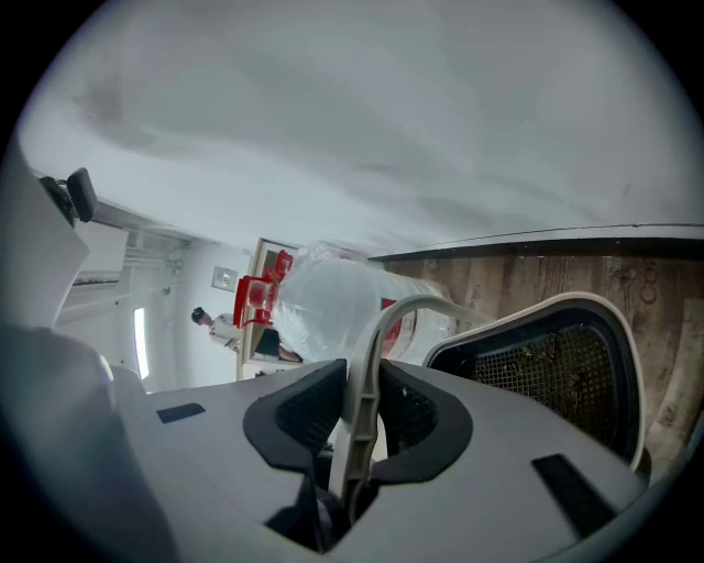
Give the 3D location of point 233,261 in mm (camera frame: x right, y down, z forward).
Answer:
(-2556, -358, 2998)

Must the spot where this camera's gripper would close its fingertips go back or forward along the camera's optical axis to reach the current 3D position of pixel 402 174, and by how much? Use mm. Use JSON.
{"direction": "forward", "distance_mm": 91}

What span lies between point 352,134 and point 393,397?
0.235 meters

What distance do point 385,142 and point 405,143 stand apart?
2.2 centimetres

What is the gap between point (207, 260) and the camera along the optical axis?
2.803 m

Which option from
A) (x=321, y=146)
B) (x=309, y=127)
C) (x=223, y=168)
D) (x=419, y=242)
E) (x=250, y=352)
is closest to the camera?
(x=309, y=127)

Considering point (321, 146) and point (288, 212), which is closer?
point (321, 146)

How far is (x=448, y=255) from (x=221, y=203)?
0.769m

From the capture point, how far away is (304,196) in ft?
1.109

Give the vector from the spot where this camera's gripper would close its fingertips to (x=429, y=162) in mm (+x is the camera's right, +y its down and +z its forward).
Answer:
(91, -186, 52)

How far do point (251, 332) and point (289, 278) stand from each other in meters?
1.093

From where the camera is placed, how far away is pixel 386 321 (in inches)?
4.23

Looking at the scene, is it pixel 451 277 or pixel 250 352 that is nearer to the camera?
pixel 451 277

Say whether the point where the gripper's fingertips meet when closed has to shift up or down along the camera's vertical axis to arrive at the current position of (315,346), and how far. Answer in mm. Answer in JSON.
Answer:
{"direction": "down", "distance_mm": 82}

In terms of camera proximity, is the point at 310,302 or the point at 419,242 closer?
the point at 310,302

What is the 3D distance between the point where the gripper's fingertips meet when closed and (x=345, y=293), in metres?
0.213

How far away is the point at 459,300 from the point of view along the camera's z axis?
0.412 metres

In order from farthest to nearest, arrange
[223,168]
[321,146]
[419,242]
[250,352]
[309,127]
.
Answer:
1. [250,352]
2. [419,242]
3. [223,168]
4. [321,146]
5. [309,127]

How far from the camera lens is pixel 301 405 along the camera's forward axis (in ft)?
0.208

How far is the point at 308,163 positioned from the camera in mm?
217

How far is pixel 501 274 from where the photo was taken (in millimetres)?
314

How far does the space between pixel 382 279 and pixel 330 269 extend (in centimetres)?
11.6

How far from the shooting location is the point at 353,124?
0.438 feet

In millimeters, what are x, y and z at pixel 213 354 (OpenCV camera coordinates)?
(-2649, 1421, 2368)

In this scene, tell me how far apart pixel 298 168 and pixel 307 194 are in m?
0.089

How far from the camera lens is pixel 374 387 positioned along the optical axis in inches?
3.55

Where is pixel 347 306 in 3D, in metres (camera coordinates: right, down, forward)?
(-0.018, 0.053, 0.313)
